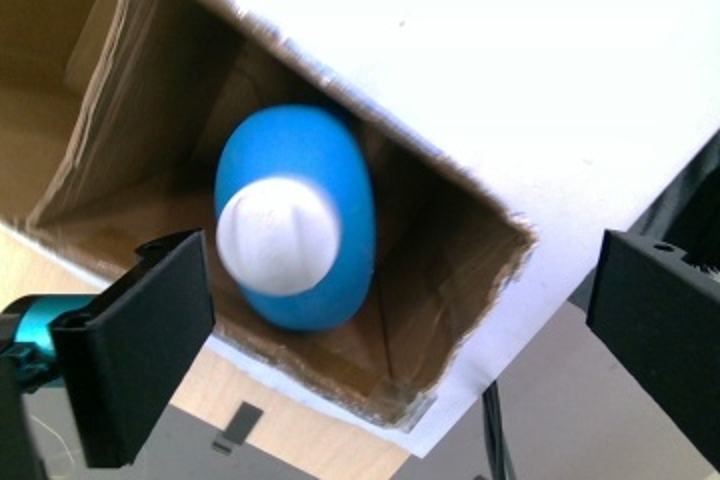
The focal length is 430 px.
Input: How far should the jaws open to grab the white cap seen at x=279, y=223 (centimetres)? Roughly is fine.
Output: Approximately 3 cm.
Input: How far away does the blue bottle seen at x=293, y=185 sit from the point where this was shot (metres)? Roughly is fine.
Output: The blue bottle seen at x=293, y=185 sits about 0.11 m away.
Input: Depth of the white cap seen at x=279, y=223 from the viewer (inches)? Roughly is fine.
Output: Around 4 in.
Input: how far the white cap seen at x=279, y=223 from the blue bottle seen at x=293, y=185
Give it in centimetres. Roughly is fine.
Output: roughly 1 cm
